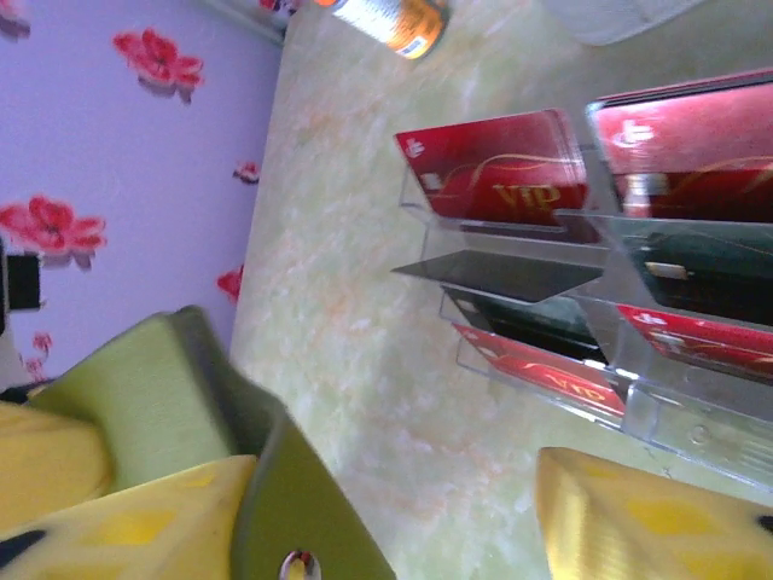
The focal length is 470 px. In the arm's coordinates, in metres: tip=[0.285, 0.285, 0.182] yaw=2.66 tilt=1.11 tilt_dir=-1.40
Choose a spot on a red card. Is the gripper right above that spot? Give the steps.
Red card: at (583, 383)
Where the gripper would land: (720, 463)
Gap right in the picture ≈ -0.035 m
Gap up in the picture ≈ 0.035 m
Picture right, in the arm's axes = (cos(yaw), sin(yaw)) = (cos(2.66), sin(2.66)) = (-0.886, 0.463)
Picture up, in the arm's axes = (-sin(yaw), cos(yaw)) = (-0.463, -0.886)
Move = gap right * picture right + gap up * picture up = -0.035 * (-0.886, 0.463) + 0.035 * (-0.463, -0.886) = (0.015, -0.047) m
Target = tip + move = (0.285, 0.285) + (0.015, -0.047) = (0.300, 0.238) m
Distance to move = sqrt(0.015^2 + (-0.047)^2) = 0.049 m
Lined up (within 0.02 m)? 0.049 >= 0.02, so no
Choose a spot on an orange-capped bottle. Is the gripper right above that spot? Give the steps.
Orange-capped bottle: at (406, 24)
Where the gripper would land: (720, 463)
Gap right in the picture ≈ -0.124 m
Gap up in the picture ≈ 0.331 m
Picture right, in the arm's axes = (cos(yaw), sin(yaw)) = (cos(2.66), sin(2.66)) = (-0.886, 0.463)
Picture up, in the arm's axes = (-sin(yaw), cos(yaw)) = (-0.463, -0.886)
Move = gap right * picture right + gap up * picture up = -0.124 * (-0.886, 0.463) + 0.331 * (-0.463, -0.886) = (-0.043, -0.351) m
Target = tip + move = (0.285, 0.285) + (-0.043, -0.351) = (0.242, -0.066) m
Distance to move = sqrt((-0.043)^2 + (-0.351)^2) = 0.354 m
Lined up (within 0.02 m)? 0.354 >= 0.02, so no
